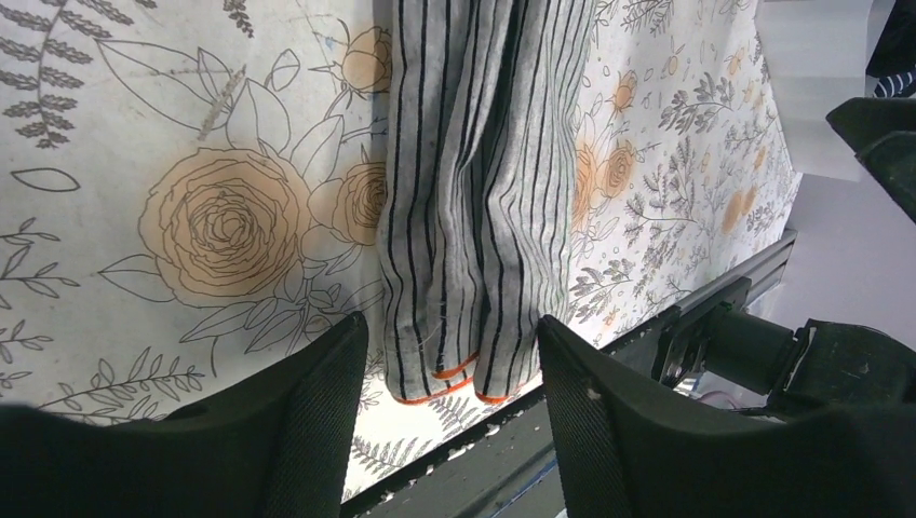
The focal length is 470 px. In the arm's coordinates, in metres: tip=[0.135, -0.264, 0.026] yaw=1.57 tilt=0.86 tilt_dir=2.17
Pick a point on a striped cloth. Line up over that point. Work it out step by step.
Striped cloth: at (487, 54)
Where the gripper would land: (453, 322)
Gap right in the picture ≈ 0.021 m
Gap up in the picture ≈ 0.079 m
Picture right, in the arm's axes = (cos(yaw), sin(yaw)) = (cos(1.57), sin(1.57)) = (0.001, 1.000)
Picture up, in the arm's axes = (-sin(yaw), cos(yaw)) = (-1.000, 0.001)
Move = gap right · picture right + gap up · picture up = 0.021 · (0.001, 1.000) + 0.079 · (-1.000, 0.001) = (-0.079, 0.021) m
New position = tip + move = (0.135, -0.264) + (-0.079, 0.021) = (0.056, -0.243) m
Length of the move = √((-0.079)² + 0.021²) = 0.082 m
Lined up to begin with (within 0.02 m)? 0.082 ≥ 0.02, so no
